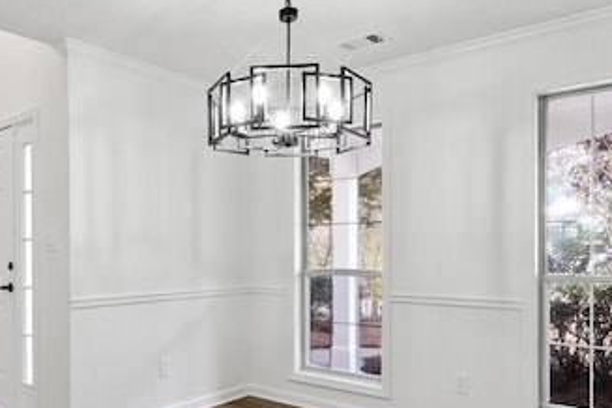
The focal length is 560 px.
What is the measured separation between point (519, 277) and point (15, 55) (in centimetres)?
375

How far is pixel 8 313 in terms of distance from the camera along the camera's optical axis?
3.85m

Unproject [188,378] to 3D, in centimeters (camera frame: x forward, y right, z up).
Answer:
(416, -92, -136)

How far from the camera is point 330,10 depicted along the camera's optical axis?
3290 millimetres

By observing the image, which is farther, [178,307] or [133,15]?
[178,307]

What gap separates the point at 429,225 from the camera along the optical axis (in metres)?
3.94

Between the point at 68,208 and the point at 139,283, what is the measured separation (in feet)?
2.53

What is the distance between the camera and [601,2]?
3.43m

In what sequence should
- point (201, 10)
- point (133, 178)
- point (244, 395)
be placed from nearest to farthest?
point (201, 10) < point (133, 178) < point (244, 395)

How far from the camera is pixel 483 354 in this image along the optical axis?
146 inches

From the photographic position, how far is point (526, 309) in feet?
11.8

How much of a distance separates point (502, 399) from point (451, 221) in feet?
3.79

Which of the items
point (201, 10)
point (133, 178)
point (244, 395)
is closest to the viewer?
point (201, 10)

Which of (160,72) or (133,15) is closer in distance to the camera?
(133,15)

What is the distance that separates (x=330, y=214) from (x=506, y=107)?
145 cm

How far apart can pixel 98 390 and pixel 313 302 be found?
1856mm

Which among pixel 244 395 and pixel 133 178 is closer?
pixel 133 178

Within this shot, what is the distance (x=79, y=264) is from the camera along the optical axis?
11.3 ft

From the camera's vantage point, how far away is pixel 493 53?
3.84 meters

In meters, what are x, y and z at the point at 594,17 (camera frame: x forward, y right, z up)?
(3.54, 1.56, 1.01)

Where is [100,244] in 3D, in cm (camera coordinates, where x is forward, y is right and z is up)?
(360, -139, -27)

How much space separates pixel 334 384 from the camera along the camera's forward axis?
4.22m

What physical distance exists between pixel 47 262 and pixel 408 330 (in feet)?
8.26
